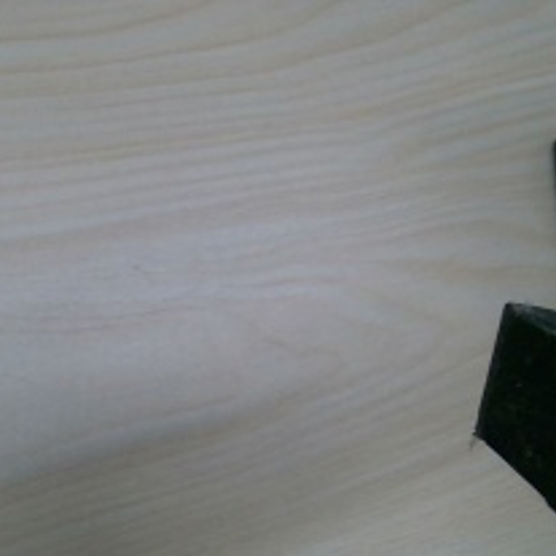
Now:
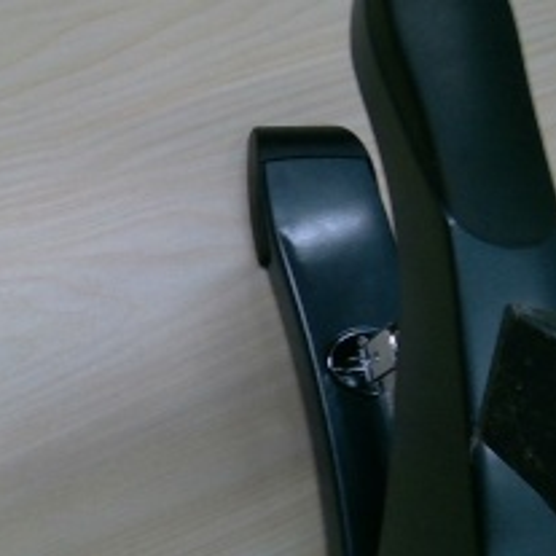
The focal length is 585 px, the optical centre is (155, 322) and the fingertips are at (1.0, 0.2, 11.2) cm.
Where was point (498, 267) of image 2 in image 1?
out of view
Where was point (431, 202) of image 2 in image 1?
out of view
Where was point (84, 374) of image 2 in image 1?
[399, 402]
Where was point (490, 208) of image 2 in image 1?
out of view
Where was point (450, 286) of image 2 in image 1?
out of view
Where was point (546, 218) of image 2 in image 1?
out of view
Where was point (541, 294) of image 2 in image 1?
out of view
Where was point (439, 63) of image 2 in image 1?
out of view
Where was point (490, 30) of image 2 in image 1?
out of view
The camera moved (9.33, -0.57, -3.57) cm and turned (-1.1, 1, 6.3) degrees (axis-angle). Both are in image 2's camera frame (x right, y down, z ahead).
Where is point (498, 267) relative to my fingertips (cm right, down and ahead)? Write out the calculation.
In image 1: out of view, so can't triangulate
Depth by eye ≈ 12.0 cm
Right of the camera = (x - centre x) * depth / focal length = (498 - 155) * 12.0 / 585 = 7.0 cm
Down from the camera = (y - centre y) * depth / focal length = (267 - 322) * 12.0 / 585 = -1.1 cm
Offset = (right, down, depth) - fingertips = (7.0, -1.1, 12.0) - (1.0, 0.2, 11.2) = (6.0, -1.3, 0.8) cm
If I closed now, would that point be between the fingertips? no
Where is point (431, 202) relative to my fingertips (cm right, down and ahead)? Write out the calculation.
In image 1: out of view, so can't triangulate
Depth by eye ≈ 12.3 cm
Right of the camera = (x - centre x) * depth / focal length = (431 - 155) * 12.3 / 585 = 5.8 cm
Down from the camera = (y - centre y) * depth / focal length = (202 - 322) * 12.3 / 585 = -2.5 cm
Offset = (right, down, depth) - fingertips = (5.8, -2.5, 12.3) - (1.0, 0.2, 11.2) = (4.8, -2.7, 1.1) cm
If I closed now, would that point be between the fingertips? no
